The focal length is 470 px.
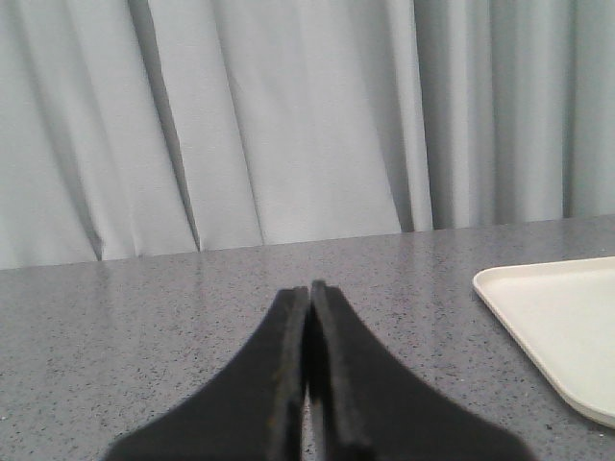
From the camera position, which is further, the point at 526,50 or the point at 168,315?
the point at 526,50

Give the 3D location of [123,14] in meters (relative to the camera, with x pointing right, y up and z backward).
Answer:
(-0.226, 0.237, -0.580)

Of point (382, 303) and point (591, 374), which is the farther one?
point (382, 303)

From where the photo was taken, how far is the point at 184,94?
591 mm

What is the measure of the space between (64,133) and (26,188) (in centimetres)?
9.5

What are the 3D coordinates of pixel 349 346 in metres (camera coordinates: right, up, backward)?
(0.008, -0.025, -0.087)

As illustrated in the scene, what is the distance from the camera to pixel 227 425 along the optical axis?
62 millimetres

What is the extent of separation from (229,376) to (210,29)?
1.883ft

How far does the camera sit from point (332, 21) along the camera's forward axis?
57.7 centimetres

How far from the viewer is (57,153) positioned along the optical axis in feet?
2.067

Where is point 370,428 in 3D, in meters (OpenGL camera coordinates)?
(0.008, -0.028, -0.061)

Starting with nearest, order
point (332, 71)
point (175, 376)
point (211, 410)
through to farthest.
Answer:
1. point (211, 410)
2. point (175, 376)
3. point (332, 71)

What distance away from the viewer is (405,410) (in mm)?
66

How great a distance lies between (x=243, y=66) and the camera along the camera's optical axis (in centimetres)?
62.3

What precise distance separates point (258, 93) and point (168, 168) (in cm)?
15.5

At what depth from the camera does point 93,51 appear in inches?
22.98

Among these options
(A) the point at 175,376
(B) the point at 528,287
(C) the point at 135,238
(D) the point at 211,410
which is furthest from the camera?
(C) the point at 135,238

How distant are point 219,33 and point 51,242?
368 mm

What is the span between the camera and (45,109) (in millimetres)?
618

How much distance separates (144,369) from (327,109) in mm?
378

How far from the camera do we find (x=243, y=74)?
0.625m

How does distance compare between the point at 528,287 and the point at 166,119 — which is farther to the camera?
the point at 166,119

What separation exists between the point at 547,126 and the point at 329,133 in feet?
0.925
